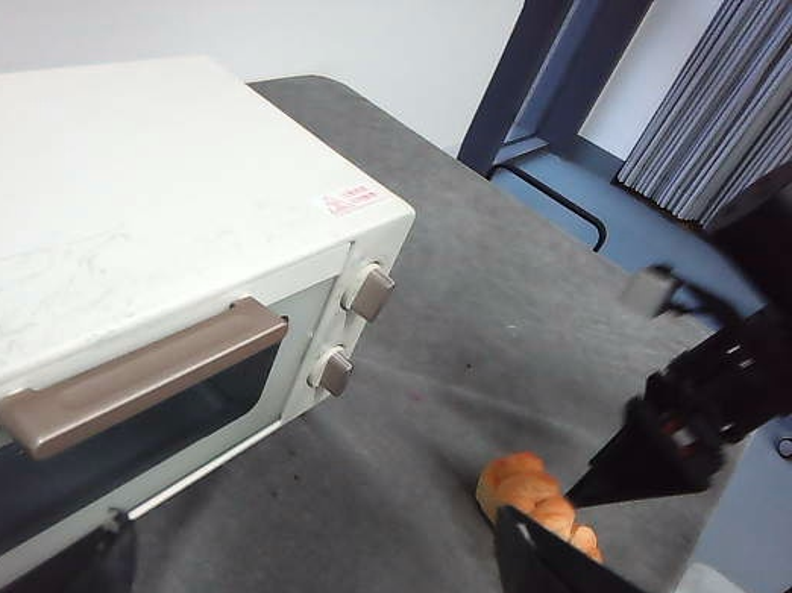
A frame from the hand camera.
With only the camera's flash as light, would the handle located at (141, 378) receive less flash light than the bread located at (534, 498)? No.
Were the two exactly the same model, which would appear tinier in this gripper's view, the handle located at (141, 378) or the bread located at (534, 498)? The bread.
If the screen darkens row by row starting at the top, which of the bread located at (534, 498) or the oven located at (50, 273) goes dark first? The oven.
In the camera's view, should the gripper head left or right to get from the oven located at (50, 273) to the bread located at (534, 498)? Right.
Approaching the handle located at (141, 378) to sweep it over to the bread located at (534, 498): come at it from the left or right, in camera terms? Left.
